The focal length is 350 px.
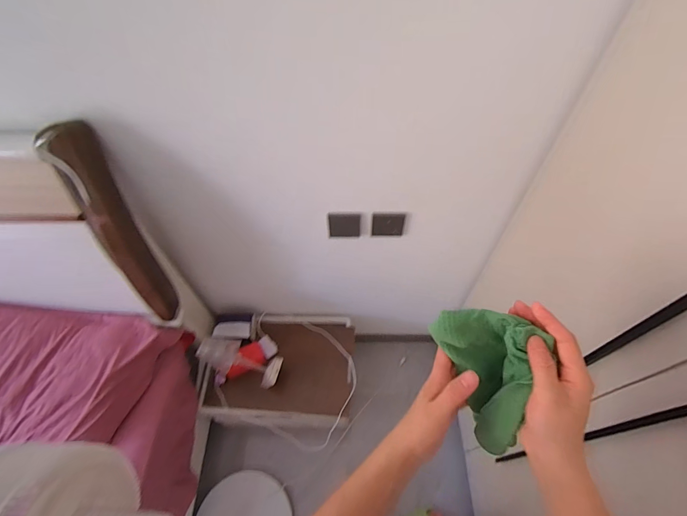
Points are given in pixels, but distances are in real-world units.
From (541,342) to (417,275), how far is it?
0.908m

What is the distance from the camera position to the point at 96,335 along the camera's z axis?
103.0cm

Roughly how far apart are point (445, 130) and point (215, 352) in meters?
0.996

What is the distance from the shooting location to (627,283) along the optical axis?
2.177 ft

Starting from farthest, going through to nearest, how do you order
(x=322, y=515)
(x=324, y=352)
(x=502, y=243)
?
(x=324, y=352)
(x=502, y=243)
(x=322, y=515)

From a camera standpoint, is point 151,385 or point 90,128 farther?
point 151,385

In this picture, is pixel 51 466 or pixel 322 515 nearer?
pixel 322 515

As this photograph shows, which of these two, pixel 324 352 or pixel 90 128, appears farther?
pixel 324 352

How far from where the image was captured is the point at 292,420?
121.3 cm

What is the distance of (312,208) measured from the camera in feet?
4.004

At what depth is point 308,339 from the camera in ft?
4.269

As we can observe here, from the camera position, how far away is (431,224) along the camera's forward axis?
1.170 metres

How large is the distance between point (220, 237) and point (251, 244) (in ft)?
0.382

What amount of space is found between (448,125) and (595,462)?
2.796 feet

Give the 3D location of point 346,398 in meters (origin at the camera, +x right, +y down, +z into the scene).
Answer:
(0.011, 0.477, 1.198)

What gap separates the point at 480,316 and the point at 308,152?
85.5 cm

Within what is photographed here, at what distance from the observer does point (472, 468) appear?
3.703 feet

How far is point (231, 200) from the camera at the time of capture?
1.122m

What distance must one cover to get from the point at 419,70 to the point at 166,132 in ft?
2.222

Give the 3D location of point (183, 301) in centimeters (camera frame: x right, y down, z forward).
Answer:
(-48.6, 13.2, 106.9)

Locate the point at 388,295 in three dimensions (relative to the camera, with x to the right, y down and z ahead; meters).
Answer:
(0.168, 0.140, 1.319)

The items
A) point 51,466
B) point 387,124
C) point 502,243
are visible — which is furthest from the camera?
point 387,124

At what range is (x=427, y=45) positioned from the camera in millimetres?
928
